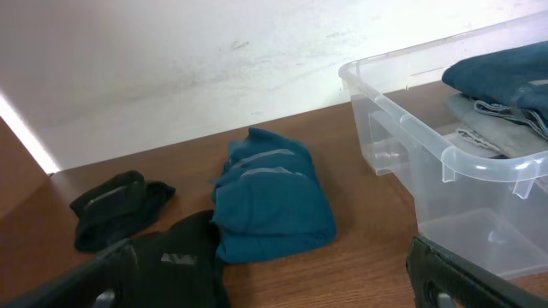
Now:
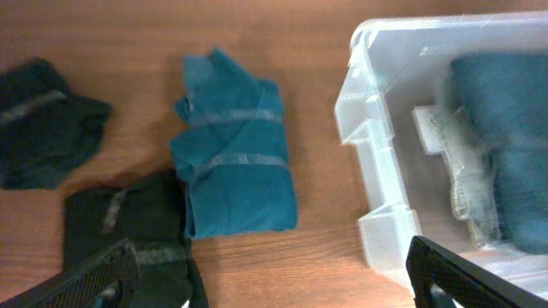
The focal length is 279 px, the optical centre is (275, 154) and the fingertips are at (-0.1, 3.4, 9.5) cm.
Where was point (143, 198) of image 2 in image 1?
[182, 227]
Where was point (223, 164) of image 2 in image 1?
[249, 174]
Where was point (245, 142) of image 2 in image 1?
[271, 164]
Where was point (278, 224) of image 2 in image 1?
[312, 226]
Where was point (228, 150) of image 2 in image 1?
[254, 168]
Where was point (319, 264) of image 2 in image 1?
[382, 284]
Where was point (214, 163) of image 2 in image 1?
[241, 176]
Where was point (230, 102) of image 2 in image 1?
[260, 149]
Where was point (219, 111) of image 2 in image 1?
[251, 155]
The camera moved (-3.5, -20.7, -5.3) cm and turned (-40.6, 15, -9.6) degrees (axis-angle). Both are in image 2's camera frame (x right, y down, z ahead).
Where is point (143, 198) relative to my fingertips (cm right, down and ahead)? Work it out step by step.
Same point in image 1: (182, 227)
Lens distortion: small
Corrected for the turn = (182, 227) rotated by (40.6, -15, 9.6) degrees = (78, -17)
Disparity in y = -17 - 198 = -215 px
Pixels from centre = -17 - 154 = -171 px
Depth = (focal length * move down - pixels from centre * move ahead) / disparity = (279 * (-20.7) - (-171) * (-5.3)) / (-215) = (-5775.3 - 906.3) / (-215) = -6681.6 / (-215) = 31.1 cm
Right of the camera = (x - centre x) * depth / focal length = (143 - 275) * 31.1 / 279 = -14.7 cm
Down from the camera = (y - centre y) * depth / focal length = (198 - 154) * 31.1 / 279 = 4.9 cm
From the fingertips = (right, down, depth) - fingertips = (-14.7, 4.9, 31.1) - (-0.1, 3.4, 9.5) = (-14.6, 1.5, 21.6) cm
Would the fingertips close on that exact spot? no
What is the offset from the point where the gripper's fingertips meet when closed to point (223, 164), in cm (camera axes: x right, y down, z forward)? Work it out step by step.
Same point in image 1: (249, 174)
Lens distortion: small
Corrected for the turn = (249, 174) rotated by (40.6, -15, 9.6) degrees = (168, -75)
Disparity in y = -75 - 164 = -239 px
Pixels from centre = -75 - 154 = -229 px
Depth = (focal length * move down - pixels from centre * move ahead) / disparity = (279 * (-20.7) - (-229) * (-5.3)) / (-239) = (-5775.3 - 1213.7) / (-239) = -6989 / (-239) = 29.2 cm
Right of the camera = (x - centre x) * depth / focal length = (223 - 275) * 29.2 / 279 = -5.4 cm
Down from the camera = (y - centre y) * depth / focal length = (164 - 154) * 29.2 / 279 = 1.0 cm
From the fingertips = (right, down, depth) - fingertips = (-5.4, 1.0, 29.2) - (-0.1, 3.4, 9.5) = (-5.3, -2.4, 19.7) cm
Would the fingertips close on that exact spot? no
